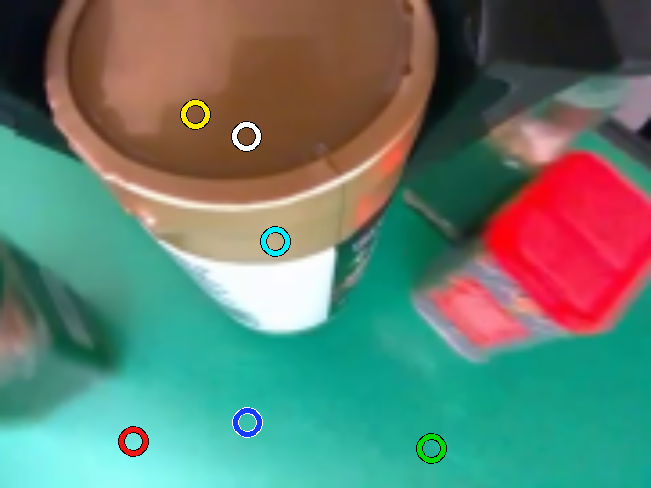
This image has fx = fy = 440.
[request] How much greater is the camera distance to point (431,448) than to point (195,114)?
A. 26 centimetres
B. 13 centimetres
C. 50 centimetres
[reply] B
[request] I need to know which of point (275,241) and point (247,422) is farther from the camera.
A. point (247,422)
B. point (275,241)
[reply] A
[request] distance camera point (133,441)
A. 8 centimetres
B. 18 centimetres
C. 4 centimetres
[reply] B
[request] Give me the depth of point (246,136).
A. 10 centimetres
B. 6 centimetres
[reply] B
